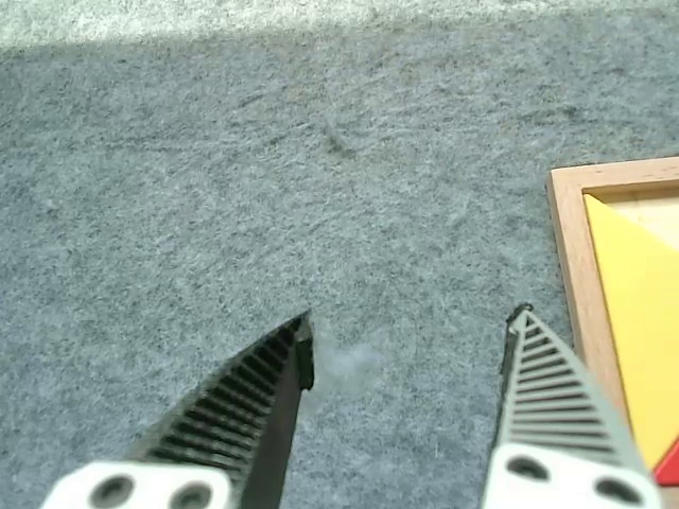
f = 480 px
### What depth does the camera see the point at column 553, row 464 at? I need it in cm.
Depth: 7.2 centimeters.

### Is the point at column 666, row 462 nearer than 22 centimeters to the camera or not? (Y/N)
Y

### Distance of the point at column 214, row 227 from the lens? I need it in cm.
It's roughly 21.3 centimeters from the lens.

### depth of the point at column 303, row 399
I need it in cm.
Looks like 18.2 centimeters.

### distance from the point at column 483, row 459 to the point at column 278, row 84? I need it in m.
About 0.184 meters, straight-line.

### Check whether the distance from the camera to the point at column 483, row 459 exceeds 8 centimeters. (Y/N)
Y

